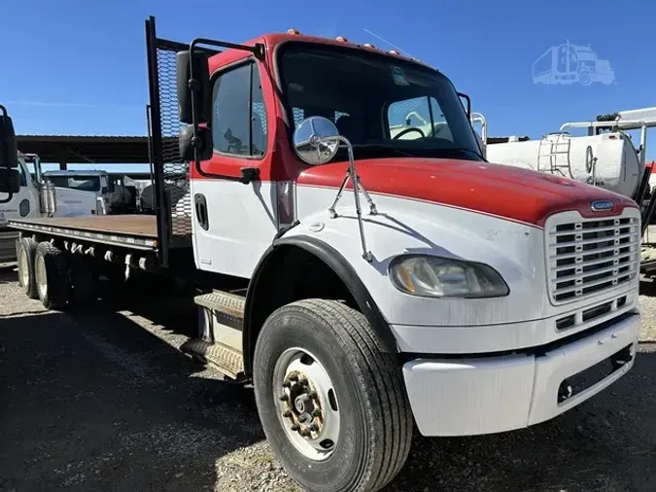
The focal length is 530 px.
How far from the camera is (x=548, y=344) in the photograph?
7.89ft

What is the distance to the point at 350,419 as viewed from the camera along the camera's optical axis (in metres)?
2.44

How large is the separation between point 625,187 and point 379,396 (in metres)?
9.15

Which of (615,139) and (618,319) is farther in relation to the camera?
(615,139)

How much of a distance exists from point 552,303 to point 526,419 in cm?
52

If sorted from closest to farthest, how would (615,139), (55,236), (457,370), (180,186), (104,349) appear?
(457,370) → (180,186) → (104,349) → (55,236) → (615,139)

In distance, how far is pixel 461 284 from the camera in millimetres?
2262

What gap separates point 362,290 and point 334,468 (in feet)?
3.00

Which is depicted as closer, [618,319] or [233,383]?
[618,319]

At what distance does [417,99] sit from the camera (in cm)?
389

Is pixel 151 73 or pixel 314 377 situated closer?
pixel 314 377

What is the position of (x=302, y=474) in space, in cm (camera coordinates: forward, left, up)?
(275, 13, -120)

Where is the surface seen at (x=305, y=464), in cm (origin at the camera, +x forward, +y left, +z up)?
(275, 12, -114)

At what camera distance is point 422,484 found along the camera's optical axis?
2885mm

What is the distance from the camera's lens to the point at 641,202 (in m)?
9.41

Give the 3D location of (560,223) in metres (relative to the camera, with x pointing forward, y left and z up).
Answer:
(2.36, -1.04, 0.10)

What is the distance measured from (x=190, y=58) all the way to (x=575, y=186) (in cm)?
230

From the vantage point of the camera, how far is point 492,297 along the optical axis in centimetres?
224

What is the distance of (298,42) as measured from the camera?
343cm

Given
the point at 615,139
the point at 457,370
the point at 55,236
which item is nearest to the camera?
the point at 457,370

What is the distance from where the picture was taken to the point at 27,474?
3.09 m

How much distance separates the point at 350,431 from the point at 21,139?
2796 centimetres

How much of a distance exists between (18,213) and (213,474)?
37.7 ft
